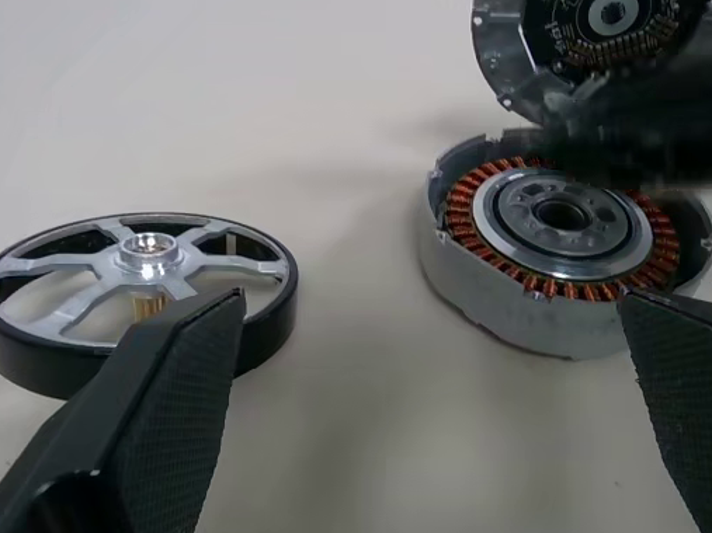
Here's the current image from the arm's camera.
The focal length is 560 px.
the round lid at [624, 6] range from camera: 17.3 centimeters
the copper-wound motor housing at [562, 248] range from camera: 16.9 centimeters
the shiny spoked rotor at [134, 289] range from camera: 15.3 centimeters
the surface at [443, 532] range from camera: 12.5 centimeters
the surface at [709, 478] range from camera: 7.4 centimeters
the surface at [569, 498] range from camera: 13.0 centimeters
